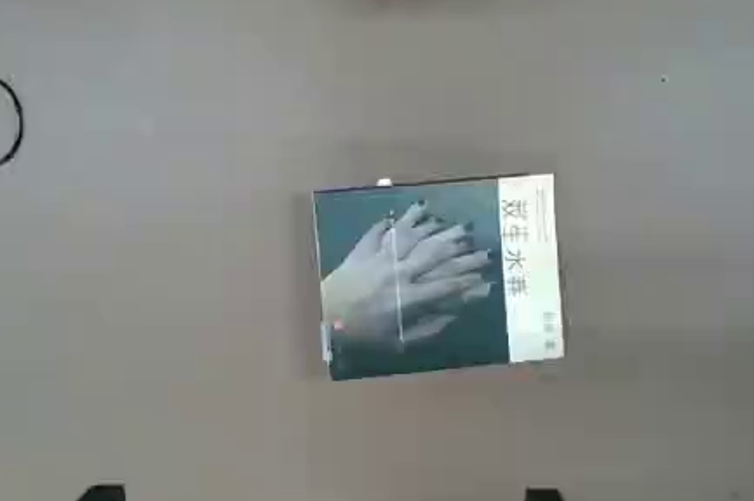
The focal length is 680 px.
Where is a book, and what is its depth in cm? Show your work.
Pixel: (437, 270)
Edges: (320, 283), (558, 266)
Size in pixels = sqrt((558 - 320)**2 + (283 - 266)**2) = 239 px
Physical size ~ 21.0 cm
Distance from the camera = focal length * physical size / size in pixels = 680 * 21.0 / 239 = 59.7 cm
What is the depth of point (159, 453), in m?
0.630
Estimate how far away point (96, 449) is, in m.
0.628
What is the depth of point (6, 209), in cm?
59.6
